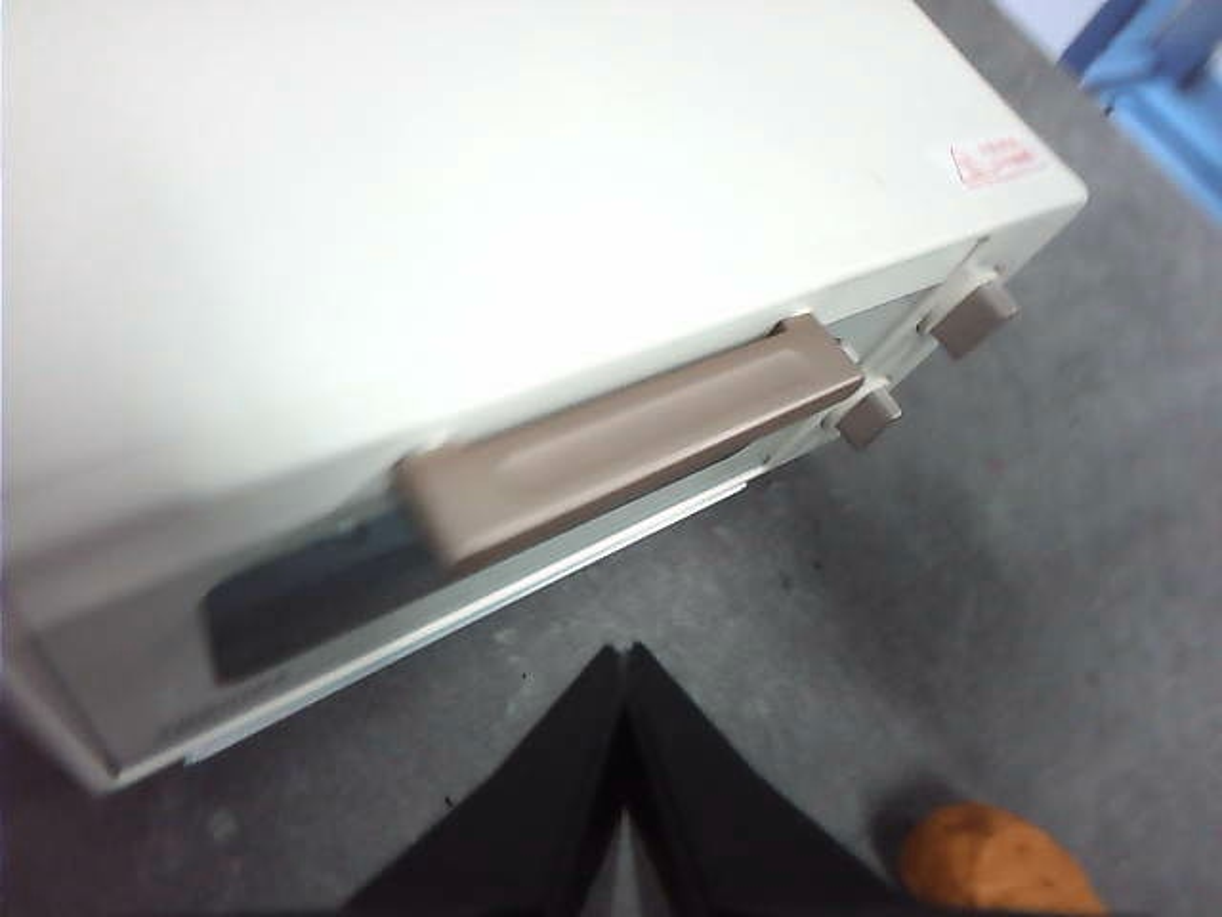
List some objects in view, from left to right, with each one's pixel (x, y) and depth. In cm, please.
white toaster oven: [338, 337], 18.8 cm
orange round object: [963, 854], 35.1 cm

